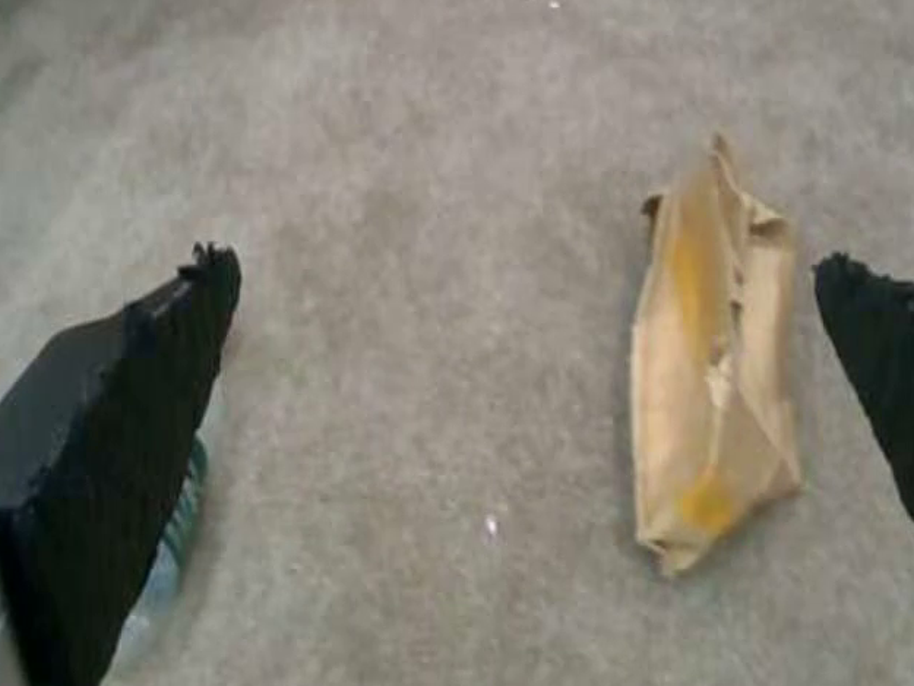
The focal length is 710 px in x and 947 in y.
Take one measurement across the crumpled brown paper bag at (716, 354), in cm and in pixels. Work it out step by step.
Physical size ~ 8.7 cm
Edge pixels: (630, 356), (789, 354)
Size in pixels = sqrt((789 - 630)**2 + (356 - 354)**2) = 159 px
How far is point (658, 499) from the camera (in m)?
0.34
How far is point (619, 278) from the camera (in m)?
0.46
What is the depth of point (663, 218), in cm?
40.1
